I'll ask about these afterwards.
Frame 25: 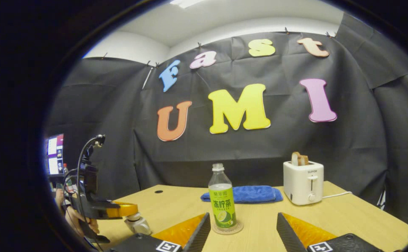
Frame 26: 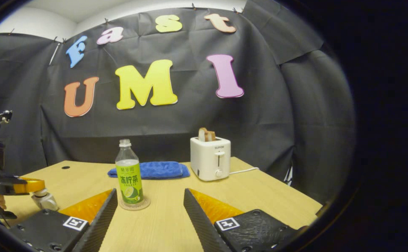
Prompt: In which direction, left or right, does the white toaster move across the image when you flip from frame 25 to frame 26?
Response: left

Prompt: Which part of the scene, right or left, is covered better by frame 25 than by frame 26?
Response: left

